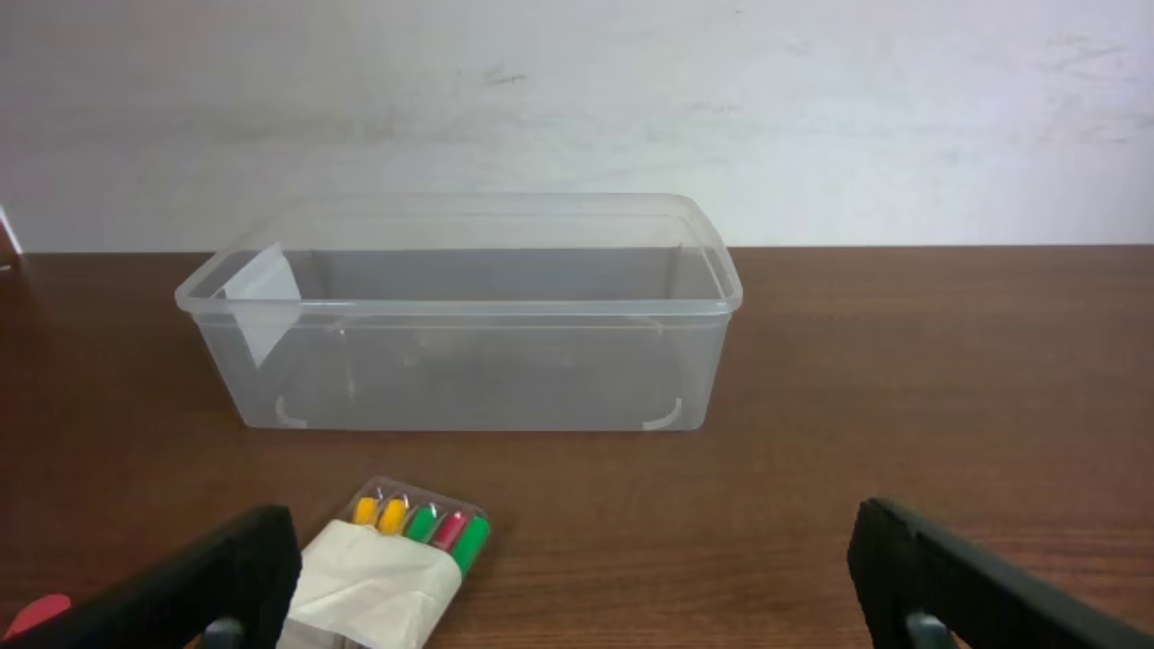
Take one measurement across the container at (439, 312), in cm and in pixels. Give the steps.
Actual size ≈ 29.4 cm
Edge pixels: (190, 312), (731, 312)
Size in the image = 731 - 190 = 541 px
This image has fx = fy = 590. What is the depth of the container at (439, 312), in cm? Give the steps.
Depth = focal length × actual size / size in the image = 590 × 29.4 / 541 = 32.1 cm
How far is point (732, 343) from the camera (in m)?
0.47
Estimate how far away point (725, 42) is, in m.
0.54
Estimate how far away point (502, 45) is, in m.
0.54
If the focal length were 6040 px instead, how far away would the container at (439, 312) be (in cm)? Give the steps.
Depth = focal length × actual size / size in the image = 6040 × 29.4 / 541 = 328.2 cm
